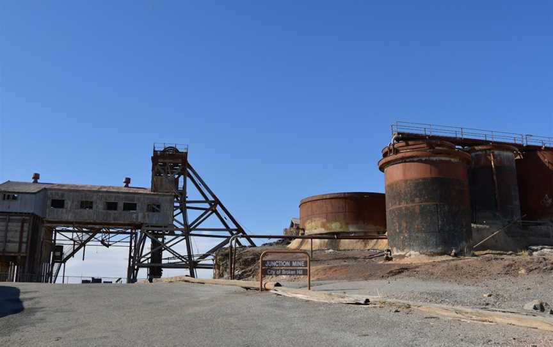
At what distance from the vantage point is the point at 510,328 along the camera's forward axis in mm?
7809

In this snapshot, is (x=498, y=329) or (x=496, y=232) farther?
(x=496, y=232)

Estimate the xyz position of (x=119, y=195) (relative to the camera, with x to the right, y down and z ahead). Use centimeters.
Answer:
(-1300, 183, 4084)

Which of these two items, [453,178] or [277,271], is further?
[453,178]

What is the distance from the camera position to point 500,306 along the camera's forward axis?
1077cm

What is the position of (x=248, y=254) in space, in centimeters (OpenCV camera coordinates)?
(-195, 567, 3459)

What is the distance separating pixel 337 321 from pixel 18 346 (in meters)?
5.23

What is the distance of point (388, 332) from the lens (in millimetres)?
7703

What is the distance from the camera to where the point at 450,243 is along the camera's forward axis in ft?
78.6

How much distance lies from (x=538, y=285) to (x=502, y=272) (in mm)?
2934

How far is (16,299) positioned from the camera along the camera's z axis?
13.7 m

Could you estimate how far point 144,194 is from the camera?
41.0 meters

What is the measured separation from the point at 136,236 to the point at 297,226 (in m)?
14.3

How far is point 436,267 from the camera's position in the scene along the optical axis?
20.6 m

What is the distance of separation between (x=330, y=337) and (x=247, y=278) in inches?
911

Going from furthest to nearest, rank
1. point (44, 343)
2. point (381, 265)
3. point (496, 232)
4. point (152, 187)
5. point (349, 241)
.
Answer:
point (152, 187) → point (349, 241) → point (496, 232) → point (381, 265) → point (44, 343)

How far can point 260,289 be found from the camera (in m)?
15.1

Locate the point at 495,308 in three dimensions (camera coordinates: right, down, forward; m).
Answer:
(4.09, 2.53, 9.23)

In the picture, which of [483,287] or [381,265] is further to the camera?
[381,265]

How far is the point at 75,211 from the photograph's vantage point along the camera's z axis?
3972cm

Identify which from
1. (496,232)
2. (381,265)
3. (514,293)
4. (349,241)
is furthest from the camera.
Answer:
(349,241)

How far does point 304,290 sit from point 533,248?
20.3 metres

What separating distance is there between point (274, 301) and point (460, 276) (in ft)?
30.4
